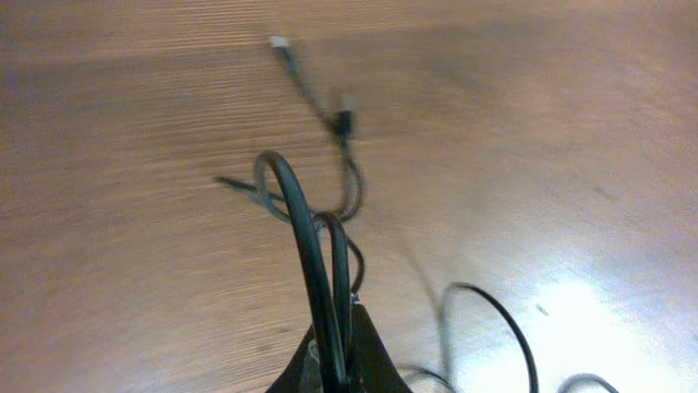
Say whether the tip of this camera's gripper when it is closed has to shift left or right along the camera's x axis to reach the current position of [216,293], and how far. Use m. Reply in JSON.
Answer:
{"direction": "left", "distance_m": 0.098}

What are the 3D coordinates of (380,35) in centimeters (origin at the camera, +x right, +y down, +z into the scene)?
(2.4, -12.9, 28.1)

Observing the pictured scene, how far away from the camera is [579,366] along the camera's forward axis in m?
0.309

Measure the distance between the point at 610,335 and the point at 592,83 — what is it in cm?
22.5

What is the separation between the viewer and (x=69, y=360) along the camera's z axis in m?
0.247

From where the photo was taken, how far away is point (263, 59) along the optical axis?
267 mm

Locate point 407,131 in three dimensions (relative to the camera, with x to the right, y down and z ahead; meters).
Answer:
(0.046, -0.053, 0.284)

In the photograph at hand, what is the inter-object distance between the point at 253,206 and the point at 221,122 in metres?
0.067

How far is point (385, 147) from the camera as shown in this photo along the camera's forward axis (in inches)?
11.09

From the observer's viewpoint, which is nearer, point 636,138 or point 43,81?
point 43,81

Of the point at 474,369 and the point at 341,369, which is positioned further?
the point at 474,369

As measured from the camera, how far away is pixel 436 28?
0.288 metres

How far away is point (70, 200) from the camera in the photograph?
24.7 cm

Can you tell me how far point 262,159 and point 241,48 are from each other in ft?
0.278

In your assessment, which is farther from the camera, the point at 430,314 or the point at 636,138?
the point at 636,138

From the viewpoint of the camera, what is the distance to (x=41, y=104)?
24.4 centimetres

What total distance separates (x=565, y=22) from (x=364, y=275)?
0.279 m

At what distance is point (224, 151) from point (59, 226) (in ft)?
0.408

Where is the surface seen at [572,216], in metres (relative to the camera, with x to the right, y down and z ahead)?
(0.194, 0.017, 0.307)

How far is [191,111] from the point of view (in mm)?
259

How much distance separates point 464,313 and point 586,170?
0.166 metres

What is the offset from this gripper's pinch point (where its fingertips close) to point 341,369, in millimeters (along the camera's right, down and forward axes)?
(-1, -3, -32)

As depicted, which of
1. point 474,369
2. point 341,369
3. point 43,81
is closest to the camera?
point 341,369

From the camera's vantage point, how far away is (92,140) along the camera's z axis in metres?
0.249

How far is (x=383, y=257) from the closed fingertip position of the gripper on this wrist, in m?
0.189

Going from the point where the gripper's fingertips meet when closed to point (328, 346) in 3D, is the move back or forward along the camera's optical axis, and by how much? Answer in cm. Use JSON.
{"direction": "back", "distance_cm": 2.7}

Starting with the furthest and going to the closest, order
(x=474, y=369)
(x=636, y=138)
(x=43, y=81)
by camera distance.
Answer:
(x=636, y=138) → (x=474, y=369) → (x=43, y=81)
